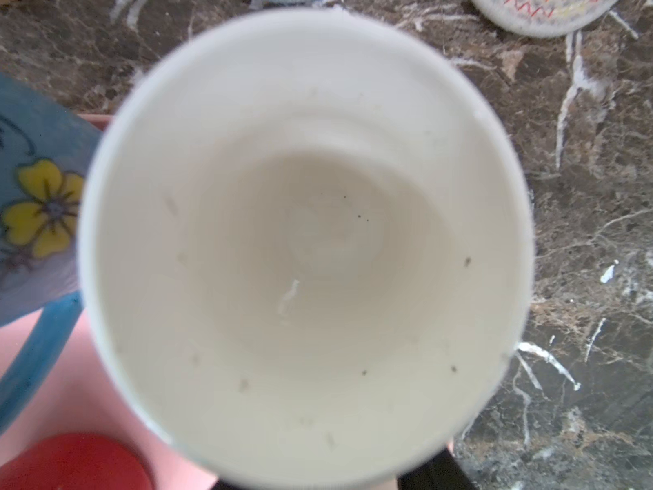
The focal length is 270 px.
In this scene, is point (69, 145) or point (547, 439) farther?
point (547, 439)

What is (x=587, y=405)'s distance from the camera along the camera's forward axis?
16.2 centimetres

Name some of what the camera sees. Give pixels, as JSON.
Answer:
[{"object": "grey-white cup", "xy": [305, 237]}]

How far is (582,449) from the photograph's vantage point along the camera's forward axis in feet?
0.54

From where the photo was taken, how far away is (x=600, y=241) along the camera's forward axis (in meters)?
0.15

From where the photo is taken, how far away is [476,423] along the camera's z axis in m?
0.16

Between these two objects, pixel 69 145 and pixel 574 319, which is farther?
pixel 574 319

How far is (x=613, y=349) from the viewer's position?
0.518 ft

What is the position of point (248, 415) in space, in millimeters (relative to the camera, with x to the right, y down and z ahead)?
(-17, 35, 62)

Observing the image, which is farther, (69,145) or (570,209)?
(570,209)

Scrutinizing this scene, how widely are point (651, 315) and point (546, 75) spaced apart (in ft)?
0.49

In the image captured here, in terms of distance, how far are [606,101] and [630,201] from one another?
2.22 inches

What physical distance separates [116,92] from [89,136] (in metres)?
0.07

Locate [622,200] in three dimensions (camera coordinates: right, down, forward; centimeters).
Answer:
(17.4, -2.4, 14.9)

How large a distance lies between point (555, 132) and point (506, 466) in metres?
0.19

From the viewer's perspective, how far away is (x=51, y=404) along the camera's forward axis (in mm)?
163

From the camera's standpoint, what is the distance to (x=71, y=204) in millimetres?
83

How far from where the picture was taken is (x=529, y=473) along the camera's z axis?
16.7 centimetres
